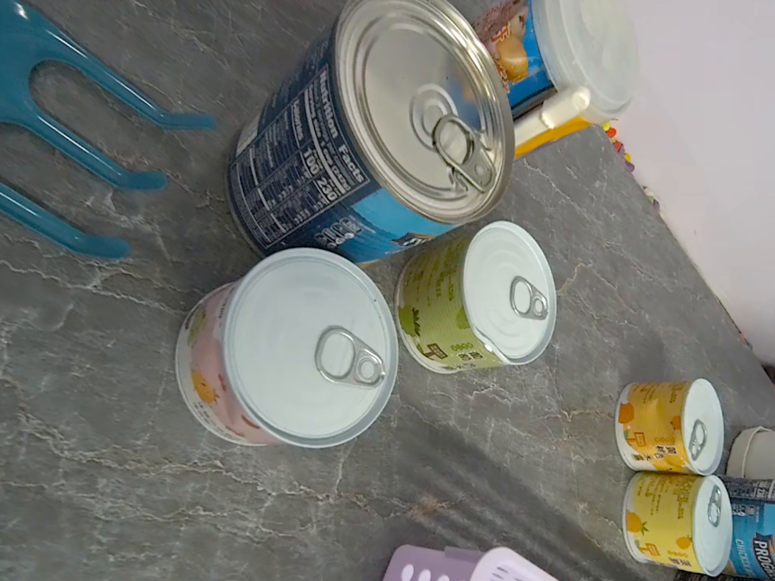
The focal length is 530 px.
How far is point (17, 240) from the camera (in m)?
0.20
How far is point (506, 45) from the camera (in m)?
0.22
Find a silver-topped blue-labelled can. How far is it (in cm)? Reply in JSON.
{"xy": [373, 153], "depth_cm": 18.2}
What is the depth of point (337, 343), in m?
0.22
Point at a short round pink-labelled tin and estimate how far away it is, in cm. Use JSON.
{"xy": [285, 354], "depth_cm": 20.2}
